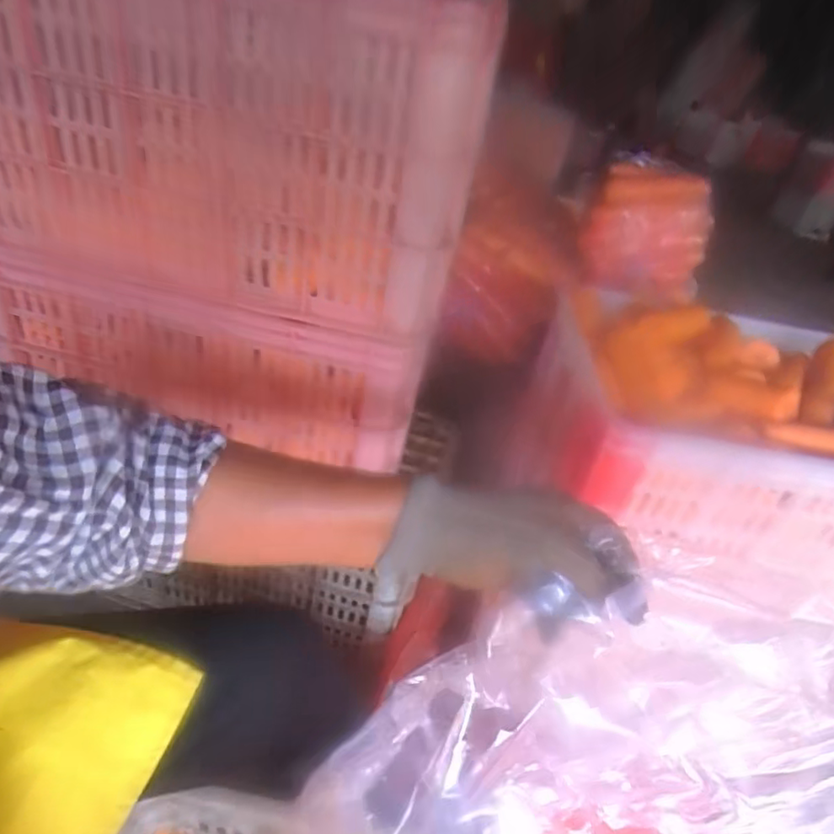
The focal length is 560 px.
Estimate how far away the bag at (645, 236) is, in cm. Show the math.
Opposite edges: (664, 161), (628, 293)
Real size ≈ 25.2 cm
Apparent size = √((664 - 628)² + (293 - 161)²) = 137 px
Depth = focal length × real size / apparent size = 560 × 25.2 / 137 = 103.0 cm
